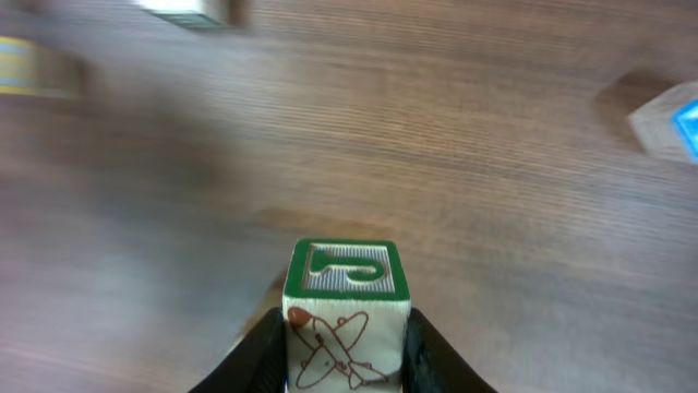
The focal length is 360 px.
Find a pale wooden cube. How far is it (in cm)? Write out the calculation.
Location: (347, 305)
Edge pixels: (285, 316), (408, 316)
Span in the image = 408 − 285 = 123 px
Actual span ≈ 2.9 cm
Distance from the camera = focal length × actual span / span in the image = 360 × 2.9 / 123 = 8.5 cm
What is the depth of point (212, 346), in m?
0.27
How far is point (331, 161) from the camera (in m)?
0.23
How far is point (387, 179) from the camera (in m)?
0.23
